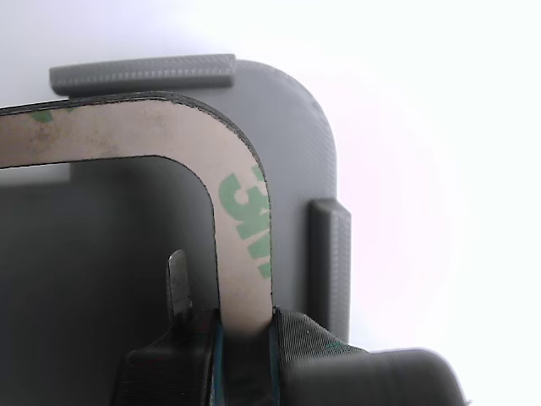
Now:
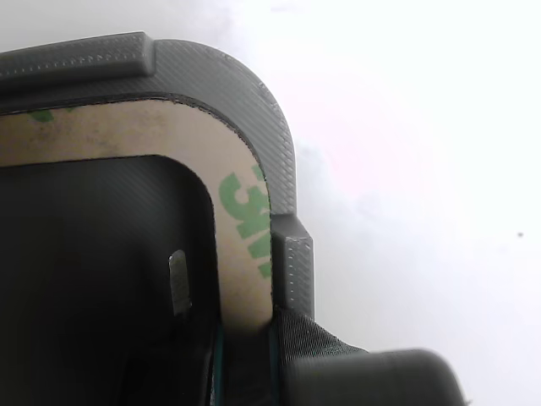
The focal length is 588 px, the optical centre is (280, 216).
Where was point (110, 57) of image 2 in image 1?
[209, 73]
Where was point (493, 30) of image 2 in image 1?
[493, 60]
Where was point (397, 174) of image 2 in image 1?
[412, 177]
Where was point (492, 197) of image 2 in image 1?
[490, 199]
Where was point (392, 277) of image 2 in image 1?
[406, 263]
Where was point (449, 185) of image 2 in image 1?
[454, 188]
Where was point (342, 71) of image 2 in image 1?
[370, 92]
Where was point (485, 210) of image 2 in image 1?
[484, 209]
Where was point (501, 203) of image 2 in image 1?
[497, 204]
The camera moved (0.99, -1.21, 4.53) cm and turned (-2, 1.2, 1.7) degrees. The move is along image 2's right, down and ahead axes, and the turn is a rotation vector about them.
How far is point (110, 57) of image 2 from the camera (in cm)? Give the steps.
Match in image 1: (209, 73)
Lens distortion: too large to triangulate
Depth ≈ 10.7 cm
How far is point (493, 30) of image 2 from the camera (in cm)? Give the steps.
Match in image 1: (493, 60)
Lens distortion: too large to triangulate
Depth ≈ 19.3 cm
